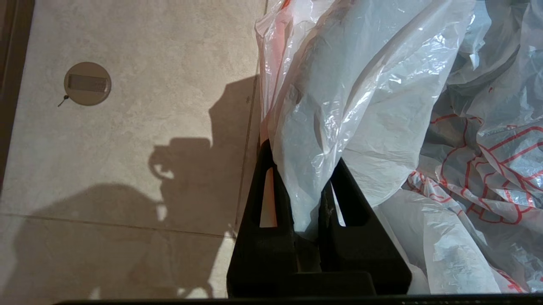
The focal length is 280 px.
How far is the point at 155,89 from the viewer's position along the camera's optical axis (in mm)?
384

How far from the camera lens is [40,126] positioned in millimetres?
364

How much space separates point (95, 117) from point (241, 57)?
218 millimetres

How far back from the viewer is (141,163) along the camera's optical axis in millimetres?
376

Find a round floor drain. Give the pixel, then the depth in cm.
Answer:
[87,83], 37.1 cm

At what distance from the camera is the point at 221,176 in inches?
15.21

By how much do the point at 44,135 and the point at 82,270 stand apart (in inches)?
7.32

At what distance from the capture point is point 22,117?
0.362 metres

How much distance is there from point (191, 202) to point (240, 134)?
11.7 cm

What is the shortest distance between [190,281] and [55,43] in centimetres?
37.4

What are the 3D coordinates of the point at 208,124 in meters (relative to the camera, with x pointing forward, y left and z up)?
(0.388, 0.089, 0.048)

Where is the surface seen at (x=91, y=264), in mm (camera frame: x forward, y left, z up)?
(361, 237, -140)

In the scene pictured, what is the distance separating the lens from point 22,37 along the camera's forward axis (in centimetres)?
36.0

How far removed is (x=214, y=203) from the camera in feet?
1.257

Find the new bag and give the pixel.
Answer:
[382, 106]

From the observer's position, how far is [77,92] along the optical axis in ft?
1.215
